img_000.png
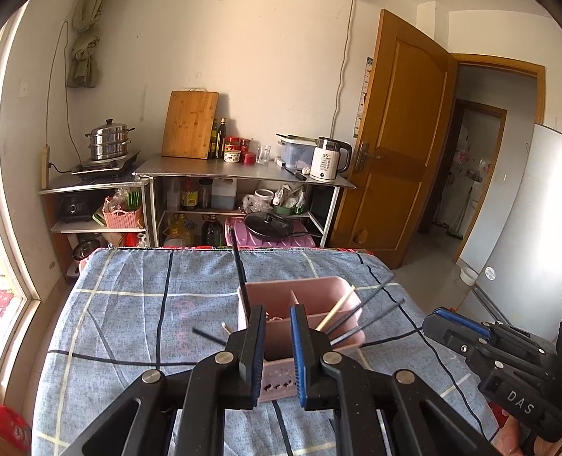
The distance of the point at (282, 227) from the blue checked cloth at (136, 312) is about 1137 millimetres.
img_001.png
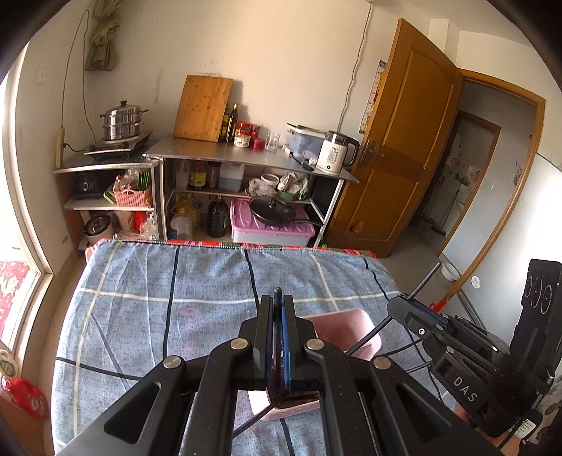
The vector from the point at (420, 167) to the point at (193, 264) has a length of 1713 millimetres.
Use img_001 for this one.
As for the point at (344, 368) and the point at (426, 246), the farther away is the point at (426, 246).
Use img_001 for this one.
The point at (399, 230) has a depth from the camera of 1740 millimetres.
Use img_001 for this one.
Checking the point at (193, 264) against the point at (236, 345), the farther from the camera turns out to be the point at (193, 264).
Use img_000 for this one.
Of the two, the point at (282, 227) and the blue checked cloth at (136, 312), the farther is the point at (282, 227).
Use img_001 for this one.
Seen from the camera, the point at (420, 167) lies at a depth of 1343 millimetres.
